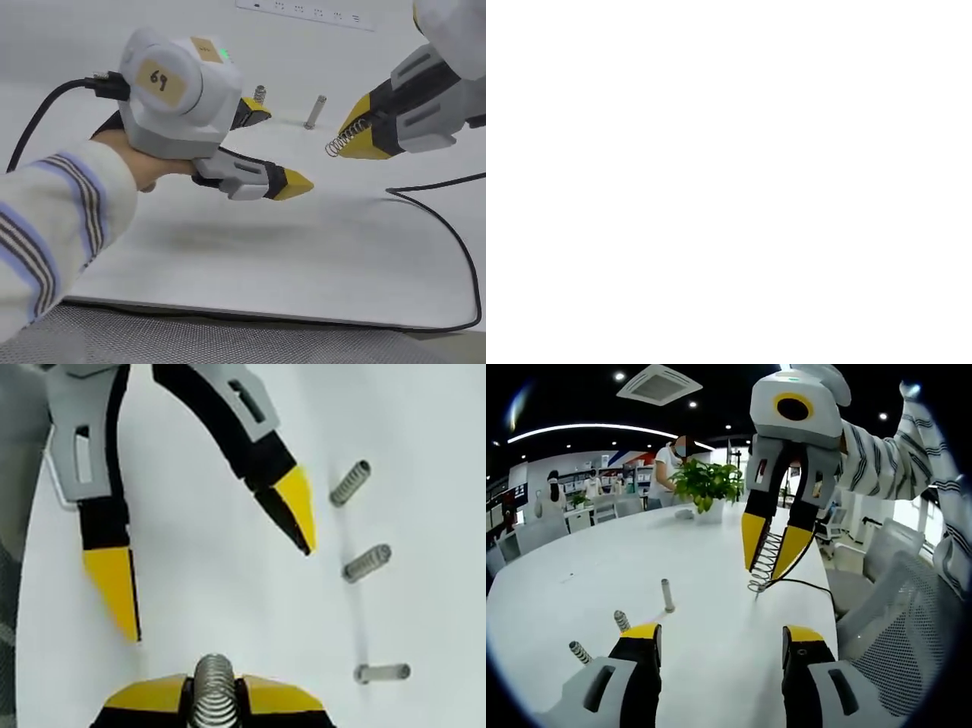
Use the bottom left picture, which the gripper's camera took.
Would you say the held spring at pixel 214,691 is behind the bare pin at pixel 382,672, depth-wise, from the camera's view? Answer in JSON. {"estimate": false}
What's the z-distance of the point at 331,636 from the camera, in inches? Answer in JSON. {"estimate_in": 10}
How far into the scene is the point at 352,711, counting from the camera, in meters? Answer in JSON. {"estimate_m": 0.24}
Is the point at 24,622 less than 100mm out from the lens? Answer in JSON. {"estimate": false}
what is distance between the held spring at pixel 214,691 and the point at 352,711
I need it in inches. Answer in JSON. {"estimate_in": 7}
